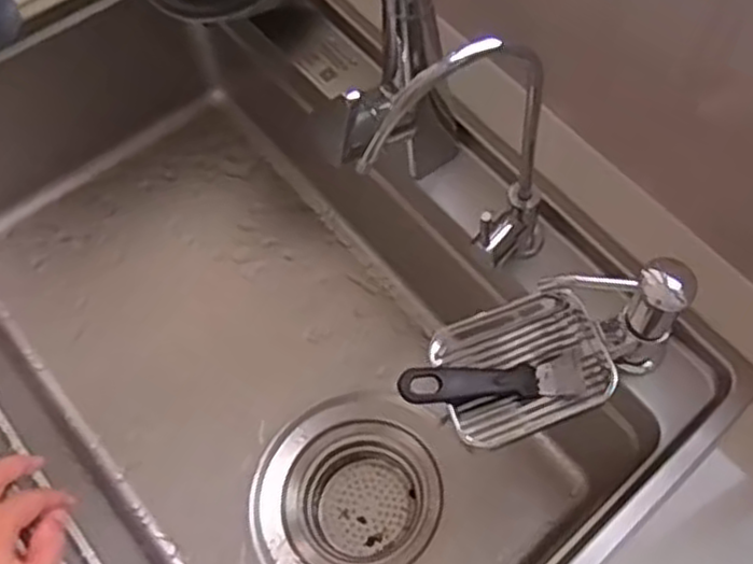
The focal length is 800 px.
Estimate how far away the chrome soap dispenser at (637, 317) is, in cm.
57.4
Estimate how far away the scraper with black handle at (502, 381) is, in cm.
54.9
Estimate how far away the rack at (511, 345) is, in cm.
56.8
